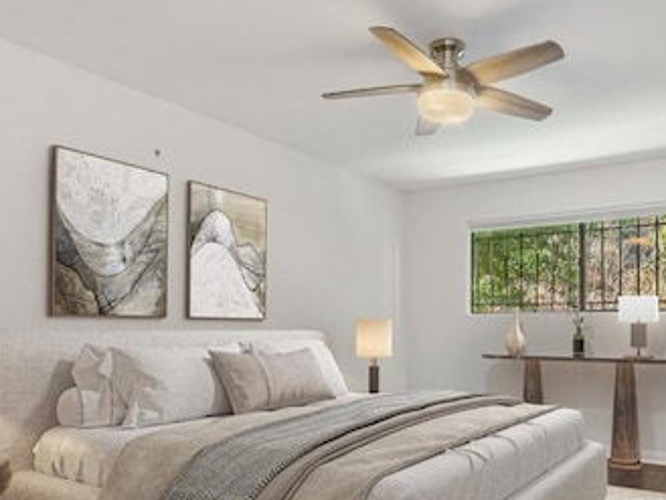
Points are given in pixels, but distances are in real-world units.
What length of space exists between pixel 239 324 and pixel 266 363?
3.05 feet

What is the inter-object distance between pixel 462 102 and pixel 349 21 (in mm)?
650

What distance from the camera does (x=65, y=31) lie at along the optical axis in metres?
3.20

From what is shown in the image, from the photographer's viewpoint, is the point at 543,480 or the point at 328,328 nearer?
the point at 543,480

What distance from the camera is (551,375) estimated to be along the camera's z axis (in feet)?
16.3

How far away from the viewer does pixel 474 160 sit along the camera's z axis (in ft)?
16.3

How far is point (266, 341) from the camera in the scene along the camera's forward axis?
413cm

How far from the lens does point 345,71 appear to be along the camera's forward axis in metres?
3.38

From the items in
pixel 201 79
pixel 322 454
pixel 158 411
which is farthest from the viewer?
pixel 201 79

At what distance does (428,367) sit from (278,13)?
3969mm

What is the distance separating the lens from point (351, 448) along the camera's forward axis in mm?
2110

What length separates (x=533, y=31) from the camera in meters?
2.79

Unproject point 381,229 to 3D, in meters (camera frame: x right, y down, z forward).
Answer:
(0.52, -0.18, 5.83)

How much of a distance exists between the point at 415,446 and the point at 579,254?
3631 mm

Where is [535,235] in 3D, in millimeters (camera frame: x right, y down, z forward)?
(1991, -131, 5388)

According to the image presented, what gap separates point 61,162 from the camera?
136 inches

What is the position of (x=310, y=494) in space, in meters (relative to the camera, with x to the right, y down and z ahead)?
(-0.07, 0.81, 1.82)

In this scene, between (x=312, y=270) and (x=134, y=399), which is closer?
(x=134, y=399)

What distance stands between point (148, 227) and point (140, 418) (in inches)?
51.9

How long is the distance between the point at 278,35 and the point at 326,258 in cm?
239

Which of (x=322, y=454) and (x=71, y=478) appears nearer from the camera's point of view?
(x=322, y=454)

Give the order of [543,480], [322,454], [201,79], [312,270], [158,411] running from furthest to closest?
[312,270]
[201,79]
[158,411]
[543,480]
[322,454]

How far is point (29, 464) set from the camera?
2999 millimetres
